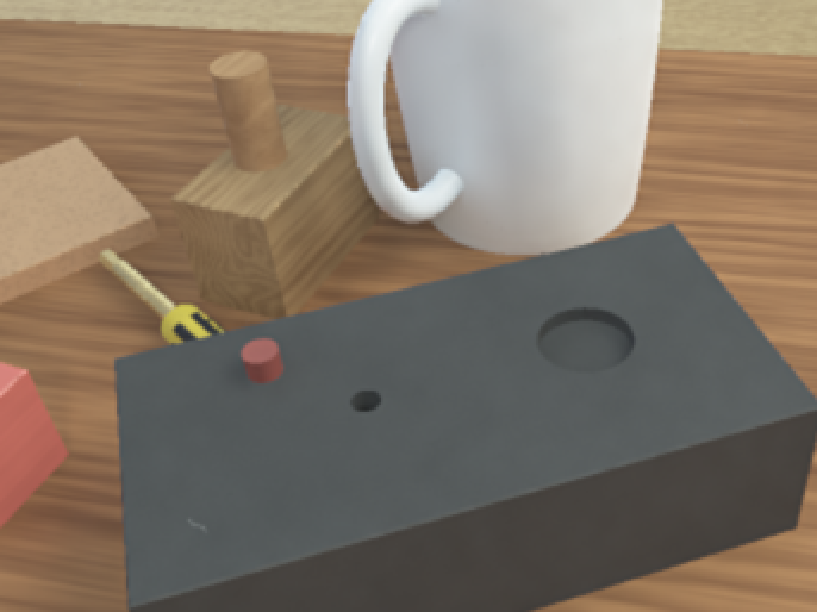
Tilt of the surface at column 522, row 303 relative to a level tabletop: 0°
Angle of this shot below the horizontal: 39°
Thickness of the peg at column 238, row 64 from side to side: 1.7 centimetres
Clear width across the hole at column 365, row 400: 0.7 centimetres
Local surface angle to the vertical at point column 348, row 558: 1°
